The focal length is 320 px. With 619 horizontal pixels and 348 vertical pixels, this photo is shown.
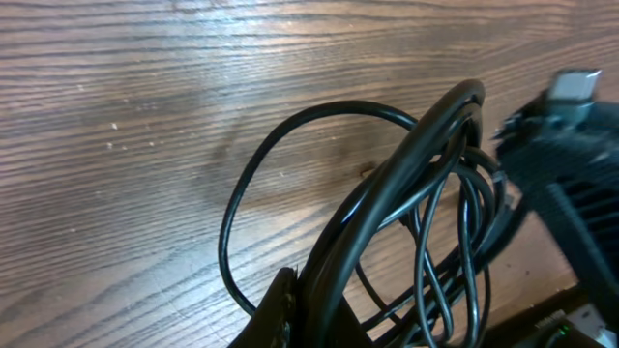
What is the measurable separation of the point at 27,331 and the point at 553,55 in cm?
43.1

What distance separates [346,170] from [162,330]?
6.40 inches

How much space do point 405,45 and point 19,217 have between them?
0.816 feet

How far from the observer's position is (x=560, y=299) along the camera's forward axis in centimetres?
37.1

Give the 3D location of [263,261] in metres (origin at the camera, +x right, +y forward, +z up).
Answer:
(-0.033, 0.219, -0.060)

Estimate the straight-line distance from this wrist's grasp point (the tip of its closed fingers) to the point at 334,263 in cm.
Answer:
2.6

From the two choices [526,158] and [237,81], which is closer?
[526,158]

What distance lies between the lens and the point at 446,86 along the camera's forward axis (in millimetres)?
240

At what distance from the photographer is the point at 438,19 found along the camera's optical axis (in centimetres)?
22.2

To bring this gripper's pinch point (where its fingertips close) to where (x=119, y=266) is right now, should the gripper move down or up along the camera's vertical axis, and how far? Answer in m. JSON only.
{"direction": "down", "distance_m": 0.020}

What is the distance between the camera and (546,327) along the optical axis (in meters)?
0.33

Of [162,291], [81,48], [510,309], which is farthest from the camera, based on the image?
[510,309]

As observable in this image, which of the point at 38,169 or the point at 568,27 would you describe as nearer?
the point at 38,169

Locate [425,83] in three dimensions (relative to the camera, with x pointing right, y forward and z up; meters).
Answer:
(0.084, 0.231, 0.067)

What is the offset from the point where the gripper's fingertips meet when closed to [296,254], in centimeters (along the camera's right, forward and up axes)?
(-0.9, 13.1, -2.4)

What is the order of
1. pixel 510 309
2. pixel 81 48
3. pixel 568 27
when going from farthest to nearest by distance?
pixel 510 309, pixel 568 27, pixel 81 48

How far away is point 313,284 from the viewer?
7.9 cm

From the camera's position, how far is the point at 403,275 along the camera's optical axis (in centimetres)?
27.3

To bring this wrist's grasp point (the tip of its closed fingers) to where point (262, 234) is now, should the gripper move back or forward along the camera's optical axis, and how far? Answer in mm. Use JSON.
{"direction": "forward", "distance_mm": 118}

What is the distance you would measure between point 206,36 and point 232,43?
14mm

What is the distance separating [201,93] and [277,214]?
9.0 centimetres

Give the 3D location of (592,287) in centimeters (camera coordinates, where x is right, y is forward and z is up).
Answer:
(9.0, 10.0, -3.6)

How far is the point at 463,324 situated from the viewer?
31.4 cm

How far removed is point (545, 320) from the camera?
340 mm

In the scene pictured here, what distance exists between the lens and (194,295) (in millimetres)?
206

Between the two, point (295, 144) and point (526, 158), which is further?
point (295, 144)
